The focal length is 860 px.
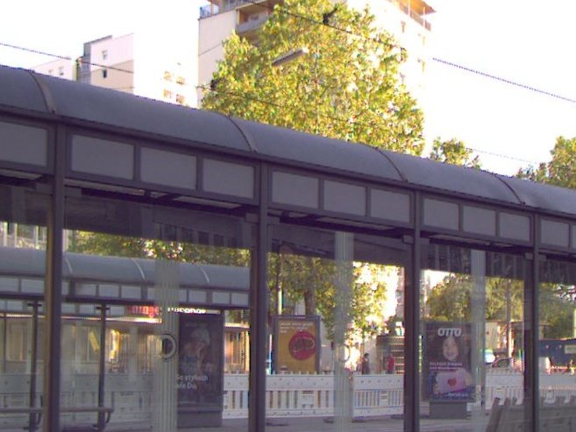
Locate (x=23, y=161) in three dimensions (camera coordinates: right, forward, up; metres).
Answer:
(-1.42, 4.63, 0.27)

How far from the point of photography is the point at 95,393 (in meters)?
15.5

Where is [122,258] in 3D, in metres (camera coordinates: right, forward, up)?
(-2.84, 14.63, -0.70)

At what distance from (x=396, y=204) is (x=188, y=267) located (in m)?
9.41

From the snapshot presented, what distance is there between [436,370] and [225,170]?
1608cm

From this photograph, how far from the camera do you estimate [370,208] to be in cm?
618

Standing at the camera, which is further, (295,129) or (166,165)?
(295,129)

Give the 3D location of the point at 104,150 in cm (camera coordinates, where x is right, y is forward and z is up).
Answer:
(-103, 492, 35)

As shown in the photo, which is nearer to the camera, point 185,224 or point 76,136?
point 76,136

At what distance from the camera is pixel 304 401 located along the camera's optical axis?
1884 centimetres

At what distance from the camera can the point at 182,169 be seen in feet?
17.2

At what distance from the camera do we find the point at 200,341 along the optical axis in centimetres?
1696

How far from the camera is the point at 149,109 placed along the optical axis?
17.9ft

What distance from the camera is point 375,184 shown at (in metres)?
6.23

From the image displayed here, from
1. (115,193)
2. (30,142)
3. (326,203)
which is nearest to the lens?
(30,142)

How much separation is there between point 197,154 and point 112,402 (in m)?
11.6

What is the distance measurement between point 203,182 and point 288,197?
2.18 ft

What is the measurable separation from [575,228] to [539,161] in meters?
66.9

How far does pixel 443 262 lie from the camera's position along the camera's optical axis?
8928 millimetres

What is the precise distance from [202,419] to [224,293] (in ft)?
9.38

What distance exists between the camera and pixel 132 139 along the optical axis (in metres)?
5.12

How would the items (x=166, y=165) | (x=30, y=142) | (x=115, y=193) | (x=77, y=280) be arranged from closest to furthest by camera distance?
(x=30, y=142)
(x=166, y=165)
(x=115, y=193)
(x=77, y=280)

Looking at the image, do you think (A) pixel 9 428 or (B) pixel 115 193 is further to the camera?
(A) pixel 9 428
